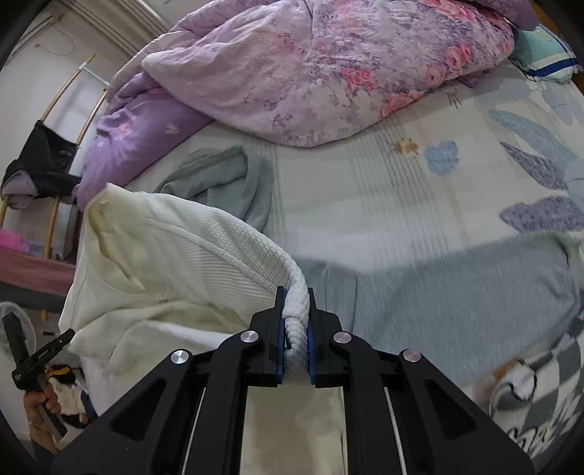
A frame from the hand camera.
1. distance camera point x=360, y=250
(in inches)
I'd say 12.4 inches.
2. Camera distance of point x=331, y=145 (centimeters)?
Roughly 38.5 centimeters from the viewpoint.
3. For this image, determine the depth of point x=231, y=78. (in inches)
15.7 inches.
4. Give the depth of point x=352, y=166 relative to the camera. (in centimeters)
I'd estimate 35.7 centimeters.
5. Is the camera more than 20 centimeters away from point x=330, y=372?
No.
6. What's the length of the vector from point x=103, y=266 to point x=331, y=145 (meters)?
That's roughly 0.397 meters.
